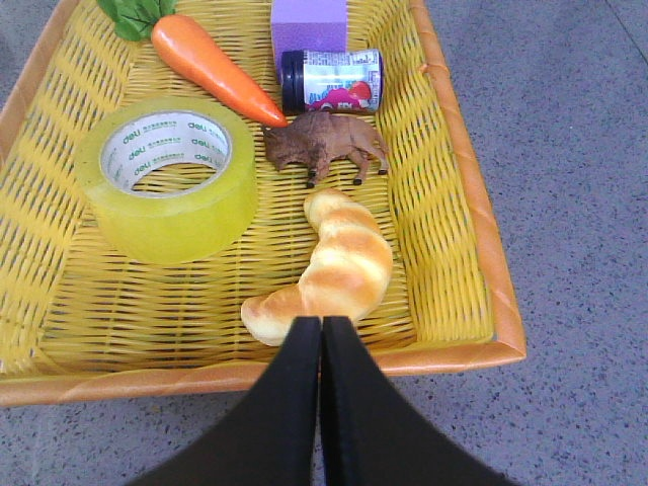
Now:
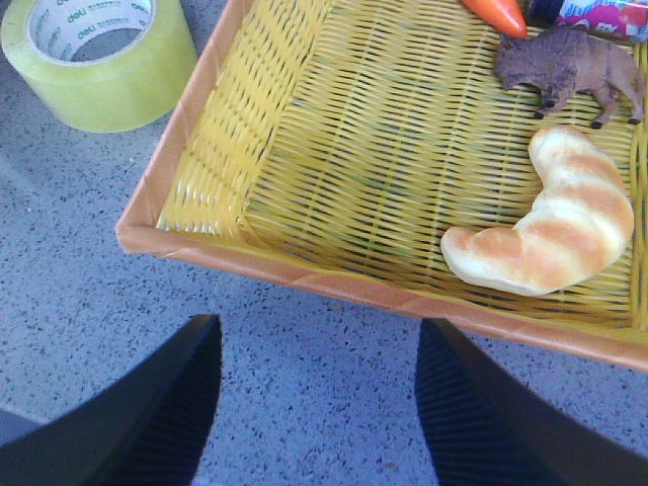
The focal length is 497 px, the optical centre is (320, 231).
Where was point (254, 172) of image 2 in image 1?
[46, 300]
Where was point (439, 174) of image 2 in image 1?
[235, 255]
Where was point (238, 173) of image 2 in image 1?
[25, 306]
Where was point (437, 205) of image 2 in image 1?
[237, 282]
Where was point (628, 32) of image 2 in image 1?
[362, 105]
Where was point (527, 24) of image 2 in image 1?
[285, 115]
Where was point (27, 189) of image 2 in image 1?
out of view
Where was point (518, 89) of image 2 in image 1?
[291, 167]
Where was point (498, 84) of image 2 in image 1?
[273, 167]
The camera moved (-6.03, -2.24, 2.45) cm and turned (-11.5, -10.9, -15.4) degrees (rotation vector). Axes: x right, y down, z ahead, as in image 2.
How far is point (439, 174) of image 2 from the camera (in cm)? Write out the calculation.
In image 1: (235, 255)
Lens distortion: small
Corrected for the turn = (235, 255) rotated by (11.5, 10.9, 15.4) degrees = (339, 145)
Parallax in x = 339 − 439 = -100 px
Pixels from centre = 339 − 320 = 19 px
Depth = (focal length × move right − pixels from centre × move ahead) / parallax = (497 × (-6.03) − 19 × 2.45) / (-100) = (-2996.91 − 46.55) / (-100) = -3043.46 / (-100) = 30.4 cm
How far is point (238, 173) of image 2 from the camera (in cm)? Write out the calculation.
In image 1: (25, 306)
Lens distortion: small
Corrected for the turn = (25, 306) rotated by (11.5, 10.9, 15.4) degrees = (144, 142)
Parallax in x = 144 − 238 = -94 px
Pixels from centre = 144 − 320 = -176 px
Depth = (focal length × move right − pixels from centre × move ahead) / parallax = (497 × (-6.03) − (-176) × 2.45) / (-94) = (-2996.91 − (-431.2)) / (-94) = -2565.71 / (-94) = 27.3 cm
